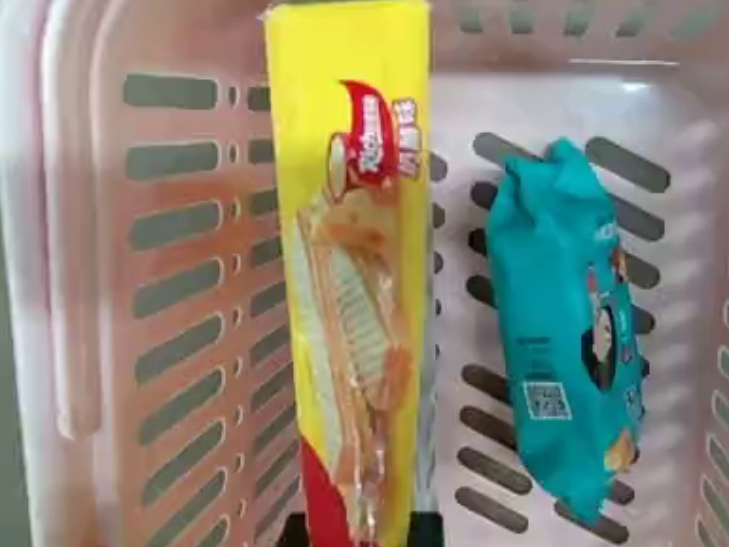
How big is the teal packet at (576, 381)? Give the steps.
Actual span ≈ 12.2 cm
Edge pixels: (541, 160), (597, 514)
Apparent span = √((597 − 541)² + (514 − 160)²) = 358 px
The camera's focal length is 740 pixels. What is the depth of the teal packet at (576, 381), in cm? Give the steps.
Depth = focal length × actual span / apparent span = 740 × 12.2 / 358 = 25.2 cm
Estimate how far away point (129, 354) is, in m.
0.173
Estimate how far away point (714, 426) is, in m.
0.265
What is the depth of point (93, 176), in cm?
15.4
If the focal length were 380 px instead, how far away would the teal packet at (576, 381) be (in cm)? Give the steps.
Depth = focal length × actual span / apparent span = 380 × 12.2 / 358 = 12.9 cm
